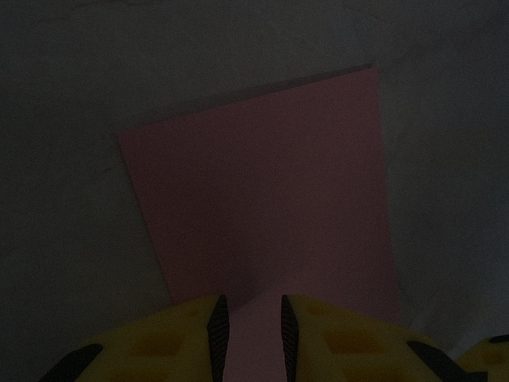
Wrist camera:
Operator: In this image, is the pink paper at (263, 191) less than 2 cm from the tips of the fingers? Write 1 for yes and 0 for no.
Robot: 0
